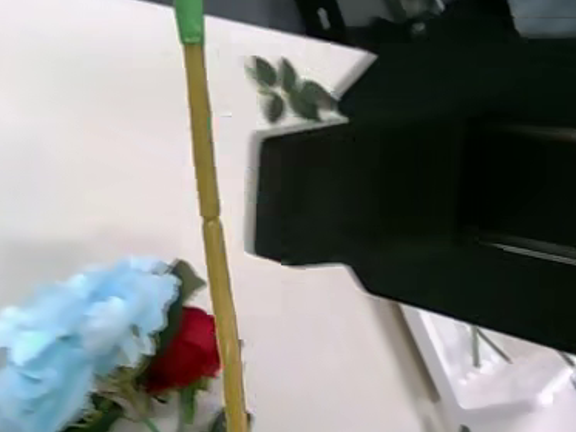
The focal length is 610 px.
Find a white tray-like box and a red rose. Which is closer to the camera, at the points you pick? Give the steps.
White tray-like box: pixel (479, 371), depth ≈ 80.3 cm
Red rose: pixel (190, 349), depth ≈ 46.7 cm
Comparison: 46.7 < 80.3
Closer: red rose
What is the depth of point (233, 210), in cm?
65.0
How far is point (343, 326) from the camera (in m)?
0.69
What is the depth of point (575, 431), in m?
0.94
